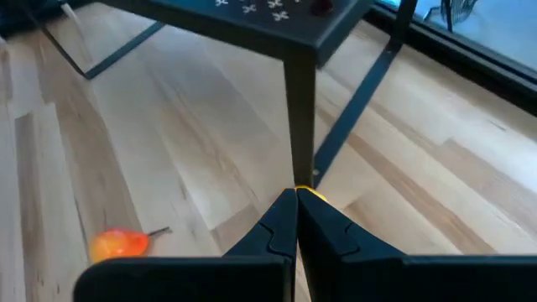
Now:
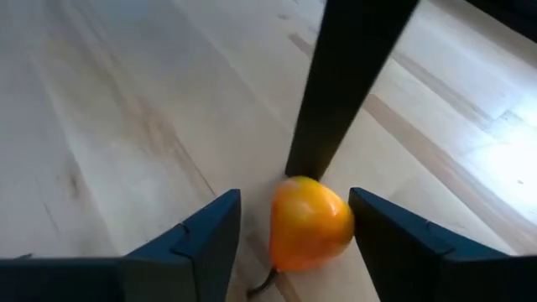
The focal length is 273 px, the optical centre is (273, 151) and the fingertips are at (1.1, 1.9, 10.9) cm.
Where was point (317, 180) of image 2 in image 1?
[311, 188]
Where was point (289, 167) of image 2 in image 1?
[295, 180]
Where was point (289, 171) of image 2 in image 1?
[296, 183]
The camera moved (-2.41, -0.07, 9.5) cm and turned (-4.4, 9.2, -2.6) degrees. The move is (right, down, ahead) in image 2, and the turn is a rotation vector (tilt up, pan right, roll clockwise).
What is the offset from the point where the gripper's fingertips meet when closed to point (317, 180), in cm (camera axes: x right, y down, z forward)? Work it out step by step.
Same point in image 1: (311, 188)
Lens distortion: small
With the camera's turn undone = (311, 188) rotated by (4.4, -9.2, 2.6) degrees = (266, 167)
Disparity in x = 266 - 317 = -51 px
Pixels from centre = 266 - 273 = -7 px
Depth = (focal length * move right - pixels from centre * move ahead) / disparity = (273 * (-2.41) - (-7) * 9.5) / (-51) = (-657.93 - (-66.5)) / (-51) = -591.43 / (-51) = 11.6 cm
Right of the camera = (x - centre x) * depth / focal length = (317 - 273) * 11.6 / 273 = 1.9 cm
Down from the camera = (y - centre y) * depth / focal length = (180 - 151) * 11.6 / 273 = 1.2 cm
From the fingertips = (right, down, depth) - fingertips = (1.9, 1.2, 11.6) - (1.1, 1.9, 10.9) = (0.8, -0.7, 0.7) cm
If I closed now, would that point be between the fingertips? maybe
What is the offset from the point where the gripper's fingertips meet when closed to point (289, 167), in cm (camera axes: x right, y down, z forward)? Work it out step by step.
Same point in image 1: (295, 180)
Lens distortion: small
With the camera's turn undone = (295, 180) rotated by (4.4, -9.2, 2.6) degrees = (250, 159)
Disparity in x = 250 - 289 = -39 px
Pixels from centre = 250 - 273 = -23 px
Depth = (focal length * move right - pixels from centre * move ahead) / disparity = (273 * (-2.41) - (-23) * 9.5) / (-39) = (-657.93 - (-218.5)) / (-39) = -439.43 / (-39) = 11.3 cm
Right of the camera = (x - centre x) * depth / focal length = (289 - 273) * 11.3 / 273 = 0.7 cm
Down from the camera = (y - centre y) * depth / focal length = (167 - 151) * 11.3 / 273 = 0.7 cm
From the fingertips = (right, down, depth) - fingertips = (0.7, 0.7, 11.3) - (1.1, 1.9, 10.9) = (-0.4, -1.2, 0.4) cm
If I closed now, would that point be between the fingertips? maybe
